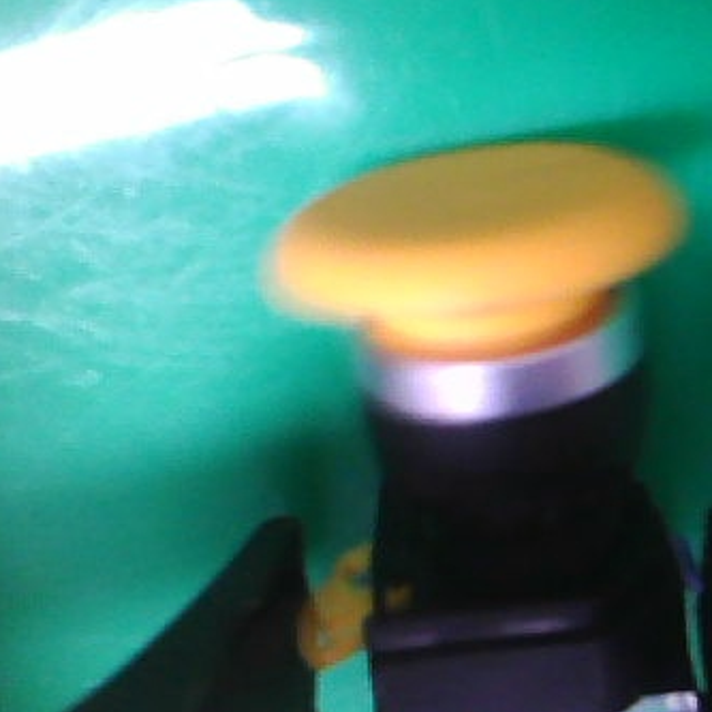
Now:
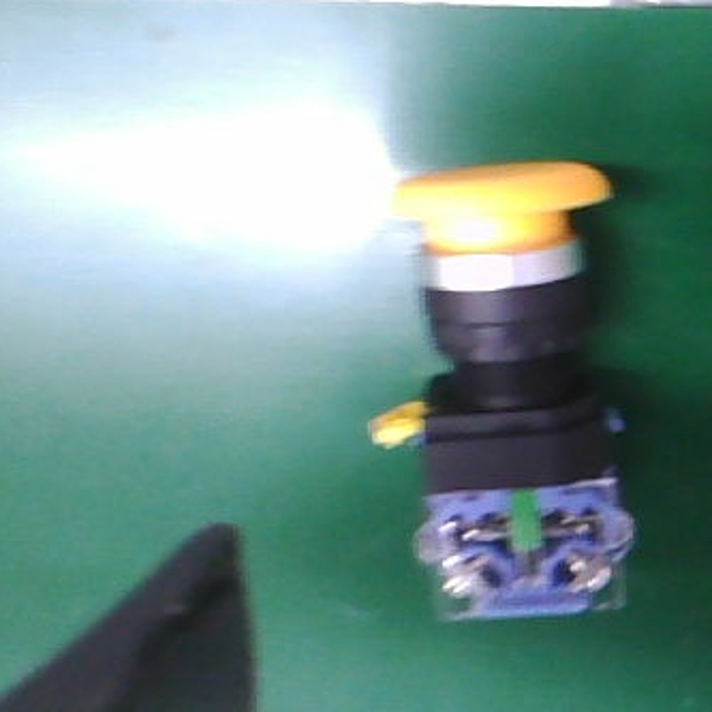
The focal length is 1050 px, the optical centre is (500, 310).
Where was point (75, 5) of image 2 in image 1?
out of view
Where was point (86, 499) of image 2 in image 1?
out of view
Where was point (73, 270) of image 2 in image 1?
out of view
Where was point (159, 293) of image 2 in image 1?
out of view
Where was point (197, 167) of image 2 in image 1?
out of view
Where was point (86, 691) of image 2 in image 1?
on the gripper
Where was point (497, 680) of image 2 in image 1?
out of view
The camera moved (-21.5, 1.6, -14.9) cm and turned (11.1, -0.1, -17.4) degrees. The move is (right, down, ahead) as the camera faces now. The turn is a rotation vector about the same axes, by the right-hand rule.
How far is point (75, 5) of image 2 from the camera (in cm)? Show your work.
Same point in image 1: out of view, so can't triangulate
Estimated depth ≈ 20.0 cm
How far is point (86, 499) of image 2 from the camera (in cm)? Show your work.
Same point in image 1: out of view, so can't triangulate
Estimated depth ≈ 21.2 cm
